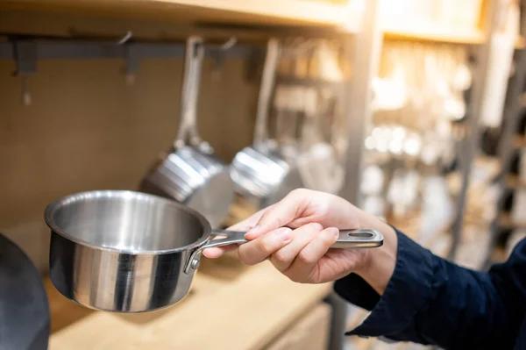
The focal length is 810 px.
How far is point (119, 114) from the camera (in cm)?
108.3
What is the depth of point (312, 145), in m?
1.26
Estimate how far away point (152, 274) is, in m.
0.67
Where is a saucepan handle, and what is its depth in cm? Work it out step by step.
Pixel: (341, 241)
Edges: (190, 255), (381, 236)
Span in the image = sqrt((381 - 190)**2 + (255 - 236)**2) = 192 px
True span ~ 17.3 cm
Distance from the camera = focal length * true span / span in the image = 810 * 17.3 / 192 = 73.0 cm
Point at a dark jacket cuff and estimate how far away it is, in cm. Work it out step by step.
Pixel: (394, 294)
Edges: (352, 334), (430, 252)
Span in the image = sqrt((430 - 352)**2 + (334 - 252)**2) = 113 px
True span ~ 11.9 cm
Distance from the camera = focal length * true span / span in the image = 810 * 11.9 / 113 = 85.3 cm
